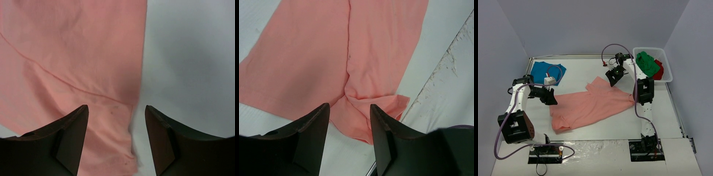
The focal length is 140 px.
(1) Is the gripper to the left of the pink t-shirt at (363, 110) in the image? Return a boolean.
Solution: true
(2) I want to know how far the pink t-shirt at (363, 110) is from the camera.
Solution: Maybe 0.303m.
